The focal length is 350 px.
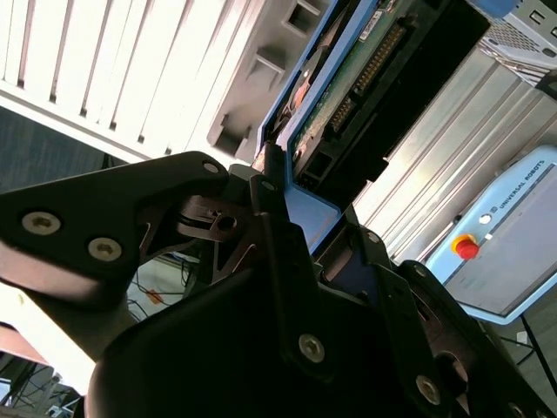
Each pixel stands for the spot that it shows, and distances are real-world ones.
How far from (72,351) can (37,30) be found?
0.480m

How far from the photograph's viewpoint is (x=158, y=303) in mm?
1623

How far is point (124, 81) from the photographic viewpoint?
435mm

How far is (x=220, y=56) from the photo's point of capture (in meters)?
0.418

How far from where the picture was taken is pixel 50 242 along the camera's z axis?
65mm

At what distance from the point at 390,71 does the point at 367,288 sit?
0.070 metres

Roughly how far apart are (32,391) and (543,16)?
2.835m

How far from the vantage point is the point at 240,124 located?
0.455 m

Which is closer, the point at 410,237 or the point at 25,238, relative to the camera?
the point at 25,238

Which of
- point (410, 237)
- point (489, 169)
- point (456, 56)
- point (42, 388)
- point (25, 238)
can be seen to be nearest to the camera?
point (25, 238)

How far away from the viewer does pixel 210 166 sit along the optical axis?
10.9 cm

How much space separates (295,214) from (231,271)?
4.0cm

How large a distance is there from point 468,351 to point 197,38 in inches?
16.58

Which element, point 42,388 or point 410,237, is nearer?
point 410,237

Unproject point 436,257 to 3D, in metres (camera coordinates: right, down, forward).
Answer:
(0.245, 0.077, 0.528)

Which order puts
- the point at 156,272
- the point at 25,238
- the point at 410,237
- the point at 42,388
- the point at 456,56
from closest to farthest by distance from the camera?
the point at 25,238, the point at 456,56, the point at 410,237, the point at 156,272, the point at 42,388

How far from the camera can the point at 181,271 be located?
1.502 m

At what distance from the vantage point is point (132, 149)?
1.588 feet

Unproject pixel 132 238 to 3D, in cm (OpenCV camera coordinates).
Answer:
(-3.1, 0.7, 7.4)

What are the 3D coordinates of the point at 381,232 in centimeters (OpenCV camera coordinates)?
(16.7, 4.2, 55.3)

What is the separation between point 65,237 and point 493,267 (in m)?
0.623

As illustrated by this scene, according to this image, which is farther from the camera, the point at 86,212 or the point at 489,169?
the point at 489,169

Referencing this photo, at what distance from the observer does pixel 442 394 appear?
7.3 cm
